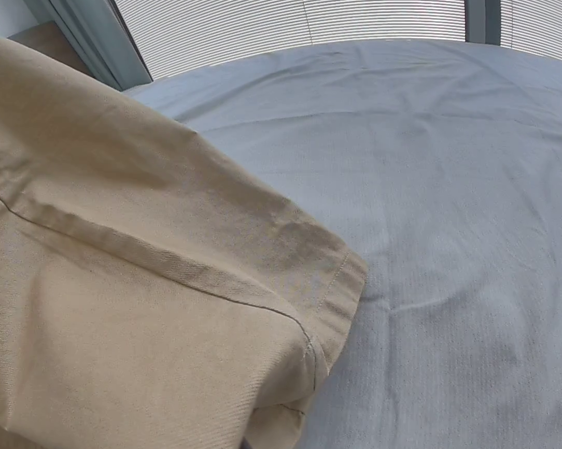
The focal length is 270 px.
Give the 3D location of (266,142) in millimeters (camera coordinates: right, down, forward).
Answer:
(-17, -113, 373)

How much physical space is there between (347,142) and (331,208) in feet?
0.412

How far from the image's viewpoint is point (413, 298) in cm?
18.0

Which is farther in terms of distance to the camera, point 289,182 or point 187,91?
point 187,91

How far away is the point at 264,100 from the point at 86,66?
3.446 feet

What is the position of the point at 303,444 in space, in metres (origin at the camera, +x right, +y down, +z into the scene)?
(0.020, 0.120, 0.123)

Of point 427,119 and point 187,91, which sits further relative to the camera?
point 187,91

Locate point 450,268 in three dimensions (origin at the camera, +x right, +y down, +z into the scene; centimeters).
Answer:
(12.8, 2.8, 19.2)

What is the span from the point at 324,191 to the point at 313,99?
26.1 centimetres

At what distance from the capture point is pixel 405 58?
1.983 ft

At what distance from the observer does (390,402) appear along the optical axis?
0.442 feet

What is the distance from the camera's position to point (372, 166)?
295 mm

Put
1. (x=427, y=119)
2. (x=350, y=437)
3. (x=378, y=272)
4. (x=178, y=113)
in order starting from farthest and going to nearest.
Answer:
(x=178, y=113)
(x=427, y=119)
(x=378, y=272)
(x=350, y=437)

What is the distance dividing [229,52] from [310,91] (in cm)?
76.0

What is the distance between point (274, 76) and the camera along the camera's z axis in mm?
617

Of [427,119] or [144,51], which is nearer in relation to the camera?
[427,119]

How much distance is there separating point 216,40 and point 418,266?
46.38 inches

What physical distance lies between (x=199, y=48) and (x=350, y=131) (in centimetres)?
100.6

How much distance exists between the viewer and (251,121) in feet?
1.426

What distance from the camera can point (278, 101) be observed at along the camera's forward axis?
18.96 inches

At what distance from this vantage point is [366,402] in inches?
5.38

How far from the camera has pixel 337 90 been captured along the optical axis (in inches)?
18.92

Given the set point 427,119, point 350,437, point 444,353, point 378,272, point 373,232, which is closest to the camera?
point 350,437
